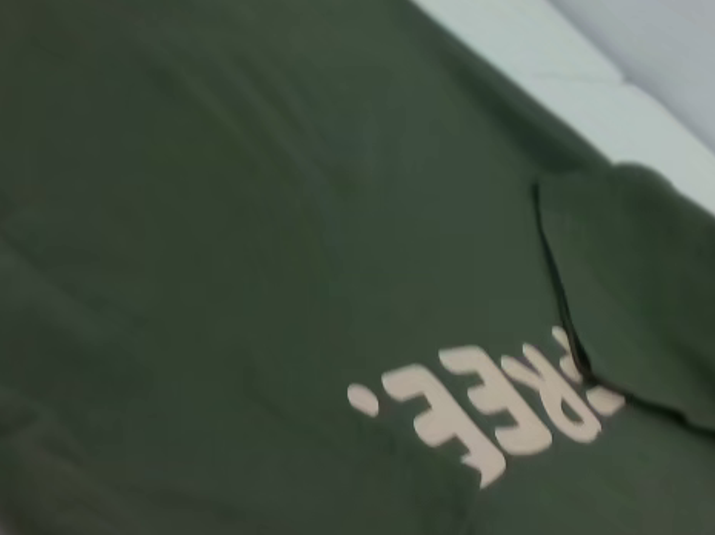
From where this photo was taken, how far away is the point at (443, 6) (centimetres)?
Approximately 75.6 centimetres.
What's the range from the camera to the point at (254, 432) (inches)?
11.8 inches.
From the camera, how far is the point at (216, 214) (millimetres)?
Somewhere near 376 millimetres.
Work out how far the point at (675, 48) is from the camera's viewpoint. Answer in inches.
It's about 35.5 inches away.
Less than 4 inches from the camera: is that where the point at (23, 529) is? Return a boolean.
False
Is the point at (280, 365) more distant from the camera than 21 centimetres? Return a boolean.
True
